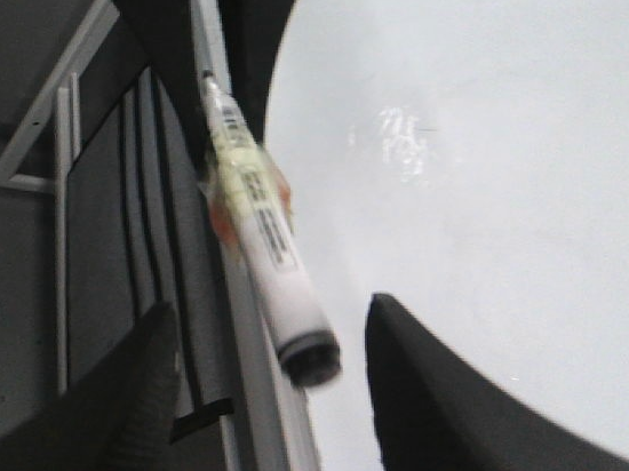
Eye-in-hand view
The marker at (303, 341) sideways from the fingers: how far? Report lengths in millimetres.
4 mm right
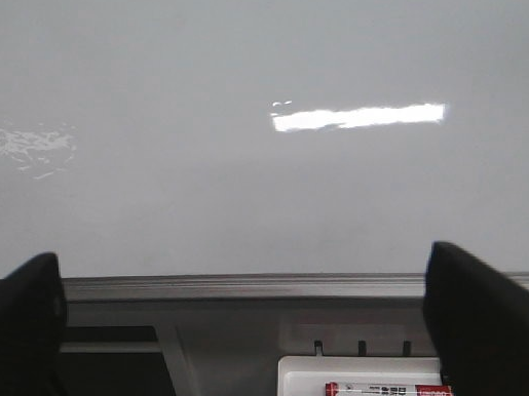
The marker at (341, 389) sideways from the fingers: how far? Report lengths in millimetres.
88 mm right
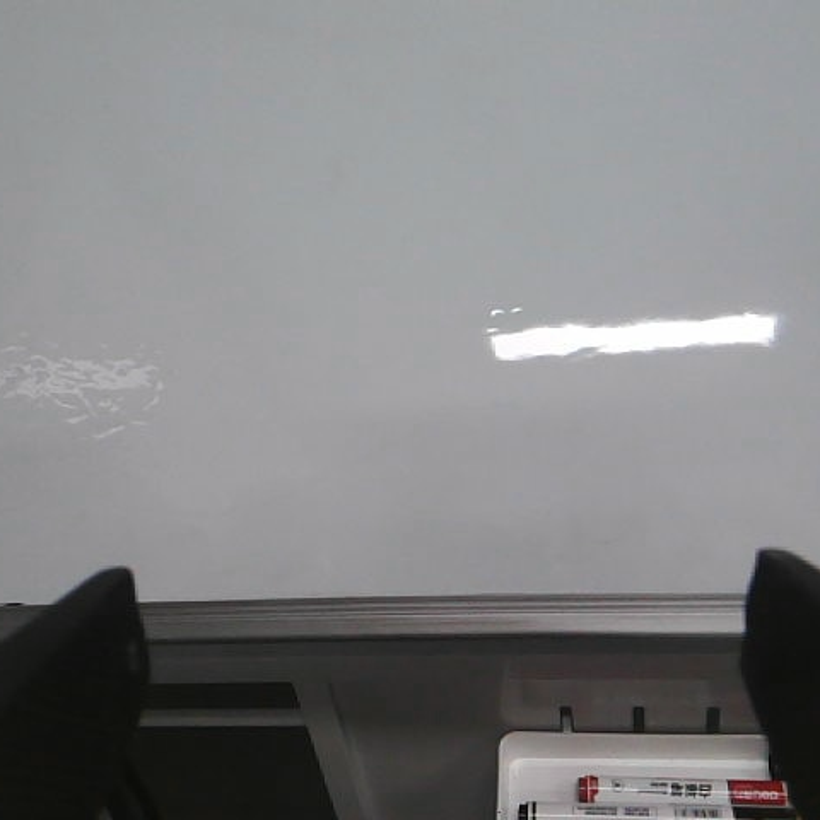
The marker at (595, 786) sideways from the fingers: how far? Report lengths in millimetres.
83 mm right
